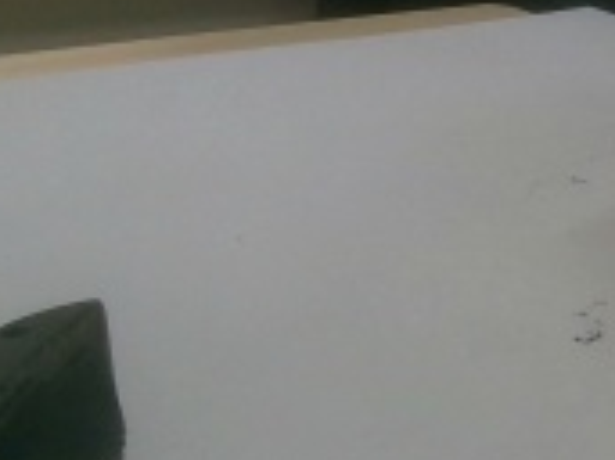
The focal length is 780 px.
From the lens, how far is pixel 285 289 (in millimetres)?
274

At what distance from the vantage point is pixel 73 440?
0.263ft

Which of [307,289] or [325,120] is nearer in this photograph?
[307,289]

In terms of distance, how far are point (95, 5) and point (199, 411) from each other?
60.34 inches

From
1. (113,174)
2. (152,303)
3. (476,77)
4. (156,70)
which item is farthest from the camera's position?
(476,77)

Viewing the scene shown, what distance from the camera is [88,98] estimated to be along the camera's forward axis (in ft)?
1.347

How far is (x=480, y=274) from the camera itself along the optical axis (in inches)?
11.38

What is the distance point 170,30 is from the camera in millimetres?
1752

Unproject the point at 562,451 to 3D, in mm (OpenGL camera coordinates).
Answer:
(72, -62, -209)

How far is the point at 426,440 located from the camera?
212 millimetres

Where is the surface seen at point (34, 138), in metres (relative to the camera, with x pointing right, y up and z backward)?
(-0.121, 0.040, -0.369)

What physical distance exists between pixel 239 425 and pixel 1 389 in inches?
5.90

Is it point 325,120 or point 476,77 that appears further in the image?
point 476,77

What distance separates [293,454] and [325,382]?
0.031 meters

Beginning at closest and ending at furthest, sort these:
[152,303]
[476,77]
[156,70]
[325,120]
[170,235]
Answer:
[152,303], [170,235], [325,120], [156,70], [476,77]

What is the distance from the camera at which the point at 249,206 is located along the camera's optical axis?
0.326m

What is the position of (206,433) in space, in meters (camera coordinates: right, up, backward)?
(-0.027, -0.055, -0.213)

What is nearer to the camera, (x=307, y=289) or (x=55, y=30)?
(x=307, y=289)

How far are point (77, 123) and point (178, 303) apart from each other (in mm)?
155

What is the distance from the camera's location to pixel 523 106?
45.5 centimetres

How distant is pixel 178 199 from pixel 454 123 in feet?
0.549

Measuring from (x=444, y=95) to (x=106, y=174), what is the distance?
0.207 meters

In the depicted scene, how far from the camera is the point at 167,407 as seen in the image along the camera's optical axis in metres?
0.221
